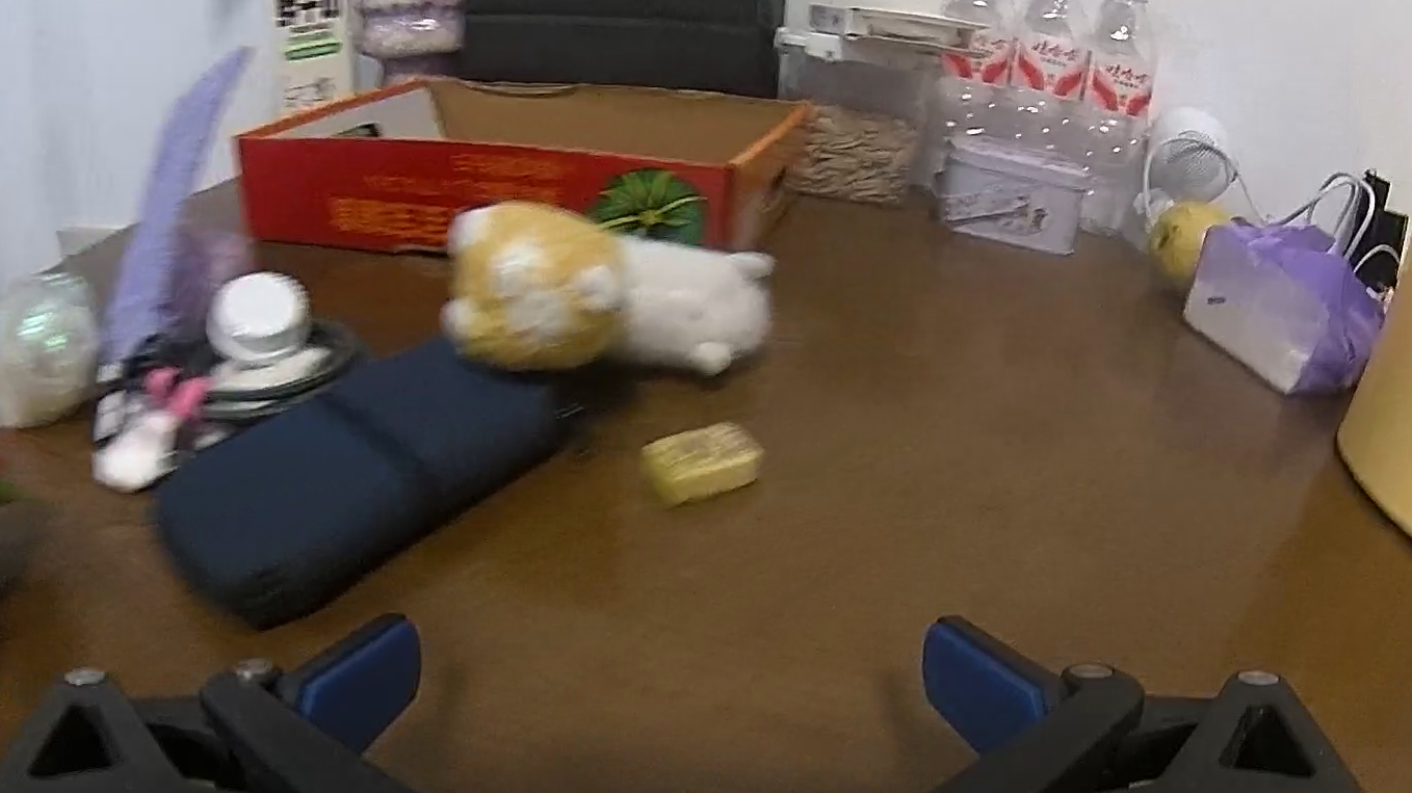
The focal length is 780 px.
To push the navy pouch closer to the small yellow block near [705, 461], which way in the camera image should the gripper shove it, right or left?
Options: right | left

right

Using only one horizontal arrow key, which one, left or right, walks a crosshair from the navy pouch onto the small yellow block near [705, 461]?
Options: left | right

right

